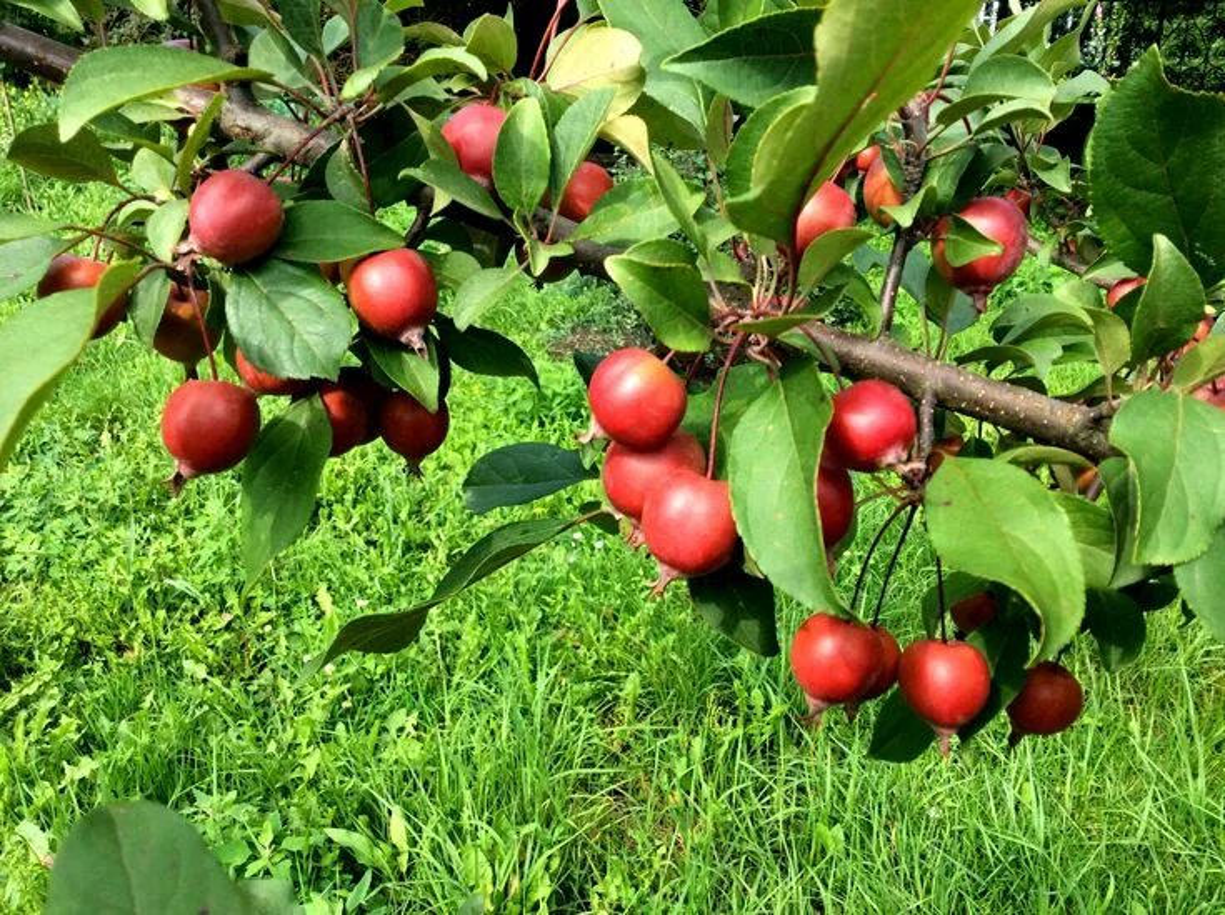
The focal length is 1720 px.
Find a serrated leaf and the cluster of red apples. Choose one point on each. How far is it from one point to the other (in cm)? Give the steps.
Serrated leaf: at (782, 484), depth ≈ 46.5 cm
Cluster of red apples: at (232, 407), depth ≈ 55.3 cm
Offset in the image plane ≈ 16.9 cm
Depth offset = 55.3 - 46.5 = 8.8 cm
Straight-line distance = sqrt(offset in the image plane^2 + depth offset^2) = sqrt(16.9^2 + 8.8^2) = 19.1 cm
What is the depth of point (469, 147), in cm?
57.6
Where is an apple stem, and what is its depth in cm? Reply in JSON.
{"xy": [720, 404], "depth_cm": 52.7}
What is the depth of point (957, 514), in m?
0.462
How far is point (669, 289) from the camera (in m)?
0.484
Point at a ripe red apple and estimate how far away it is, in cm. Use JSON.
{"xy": [689, 525], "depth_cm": 48.8}
